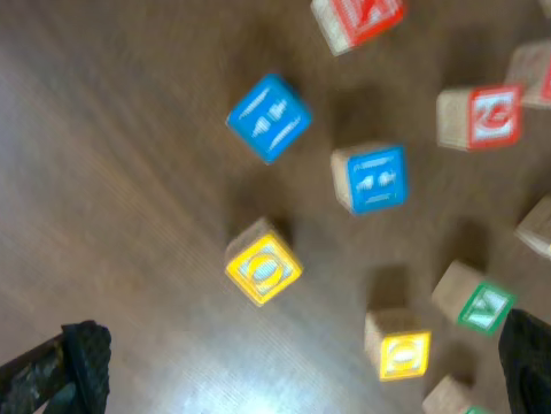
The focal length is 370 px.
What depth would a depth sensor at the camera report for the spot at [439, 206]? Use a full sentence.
The picture puts the spot at [439, 206] at a depth of 23.4cm.

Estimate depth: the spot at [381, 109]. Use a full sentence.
The distance from the camera to the spot at [381, 109] comes out to 21.4cm.

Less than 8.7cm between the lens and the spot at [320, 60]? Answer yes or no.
no

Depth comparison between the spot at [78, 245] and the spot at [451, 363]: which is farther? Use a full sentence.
In this photo, of the spot at [78, 245] and the spot at [451, 363], the more distant one is the spot at [451, 363].

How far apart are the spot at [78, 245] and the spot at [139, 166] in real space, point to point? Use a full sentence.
Measured point to point, the spot at [78, 245] and the spot at [139, 166] are 5.9cm apart.

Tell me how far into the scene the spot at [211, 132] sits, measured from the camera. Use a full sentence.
In this image, the depth of the spot at [211, 132] is roughly 20.9cm.

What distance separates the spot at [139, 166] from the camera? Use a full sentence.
Measured from the camera, the spot at [139, 166] is 21.0cm away.

